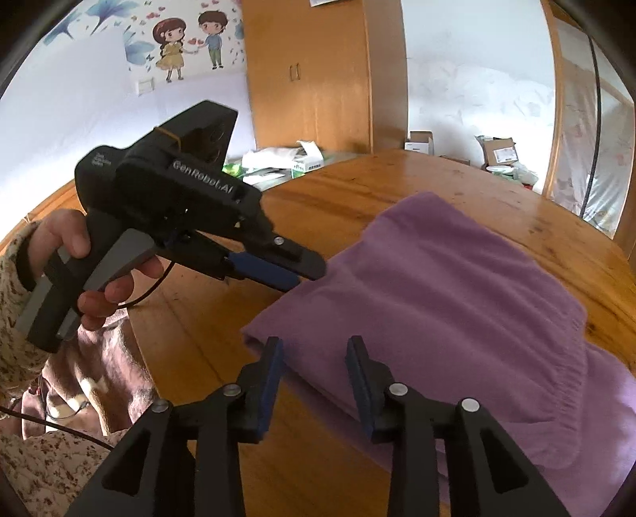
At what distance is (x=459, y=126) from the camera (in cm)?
106.2

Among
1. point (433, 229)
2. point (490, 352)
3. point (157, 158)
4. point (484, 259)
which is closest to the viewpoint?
point (157, 158)

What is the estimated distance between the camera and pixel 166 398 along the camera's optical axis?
132mm

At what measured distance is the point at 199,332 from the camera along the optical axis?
17.8cm

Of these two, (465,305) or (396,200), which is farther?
(396,200)

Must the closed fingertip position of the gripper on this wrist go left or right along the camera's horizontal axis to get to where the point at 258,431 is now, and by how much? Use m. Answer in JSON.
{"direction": "left", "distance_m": 0.019}

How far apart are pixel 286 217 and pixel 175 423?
0.29 metres

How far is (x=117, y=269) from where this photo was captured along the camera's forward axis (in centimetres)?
10.2

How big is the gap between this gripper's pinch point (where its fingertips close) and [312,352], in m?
0.01

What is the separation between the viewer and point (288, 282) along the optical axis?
0.610 ft

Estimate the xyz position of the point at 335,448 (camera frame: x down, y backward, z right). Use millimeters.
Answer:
(92, -110, 11)

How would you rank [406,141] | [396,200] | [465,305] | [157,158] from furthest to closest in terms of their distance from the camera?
[406,141] → [396,200] → [465,305] → [157,158]

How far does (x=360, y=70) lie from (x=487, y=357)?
116.1 centimetres

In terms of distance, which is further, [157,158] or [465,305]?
[465,305]

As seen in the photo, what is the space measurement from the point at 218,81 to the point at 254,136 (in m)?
0.46

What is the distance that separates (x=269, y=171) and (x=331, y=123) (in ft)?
1.43

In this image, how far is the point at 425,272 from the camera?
174 millimetres

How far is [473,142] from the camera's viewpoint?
3.493 ft

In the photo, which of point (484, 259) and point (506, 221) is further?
point (506, 221)

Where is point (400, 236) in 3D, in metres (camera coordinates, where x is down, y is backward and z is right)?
(-0.038, -0.209, 0.076)

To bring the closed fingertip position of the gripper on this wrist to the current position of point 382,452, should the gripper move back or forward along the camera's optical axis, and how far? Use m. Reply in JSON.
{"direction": "back", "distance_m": 0.027}

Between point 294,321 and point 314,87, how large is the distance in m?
1.24

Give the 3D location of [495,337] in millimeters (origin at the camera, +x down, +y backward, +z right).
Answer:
(39, -128, 120)

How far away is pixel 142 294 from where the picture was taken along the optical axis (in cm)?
21.9

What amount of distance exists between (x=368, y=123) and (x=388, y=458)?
1168 mm

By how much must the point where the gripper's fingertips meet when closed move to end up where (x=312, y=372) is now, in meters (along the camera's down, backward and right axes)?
(0.017, -0.004, -0.003)

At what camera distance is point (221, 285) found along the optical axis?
219mm
